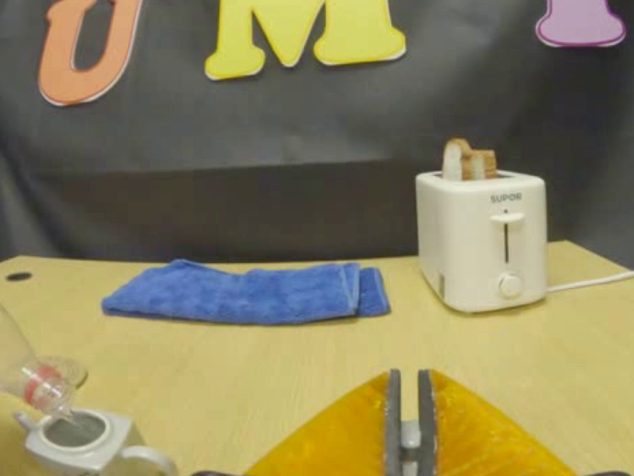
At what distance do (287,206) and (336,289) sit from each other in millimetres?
273

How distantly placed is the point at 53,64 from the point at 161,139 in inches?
15.64

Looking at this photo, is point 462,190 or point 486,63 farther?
point 486,63

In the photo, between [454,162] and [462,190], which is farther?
[454,162]

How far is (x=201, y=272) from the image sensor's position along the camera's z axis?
691 mm

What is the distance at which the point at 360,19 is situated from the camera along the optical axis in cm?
66.6

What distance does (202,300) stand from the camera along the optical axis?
57.2 centimetres

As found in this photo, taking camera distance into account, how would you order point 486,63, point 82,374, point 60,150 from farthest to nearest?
point 60,150 → point 486,63 → point 82,374

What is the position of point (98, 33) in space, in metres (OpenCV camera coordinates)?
(-0.503, -0.482, 0.806)

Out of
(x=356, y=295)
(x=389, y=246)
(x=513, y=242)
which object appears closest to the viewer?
(x=513, y=242)

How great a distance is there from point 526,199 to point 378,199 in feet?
1.073

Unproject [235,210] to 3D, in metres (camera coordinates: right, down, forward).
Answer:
(-0.151, -0.056, 0.816)

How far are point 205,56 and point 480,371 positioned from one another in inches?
29.51

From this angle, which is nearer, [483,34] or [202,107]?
[483,34]

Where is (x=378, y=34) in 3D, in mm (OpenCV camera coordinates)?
(89, -377, 664)

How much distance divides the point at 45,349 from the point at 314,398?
33.4 cm

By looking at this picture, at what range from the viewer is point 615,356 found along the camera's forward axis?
1.048ft

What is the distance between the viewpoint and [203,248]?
2.822 ft

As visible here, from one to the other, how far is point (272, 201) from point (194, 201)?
6.26 inches

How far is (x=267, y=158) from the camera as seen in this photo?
76.7 cm

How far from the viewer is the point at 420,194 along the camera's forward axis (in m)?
0.646

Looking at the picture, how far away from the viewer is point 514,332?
420mm

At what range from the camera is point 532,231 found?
45.1 centimetres
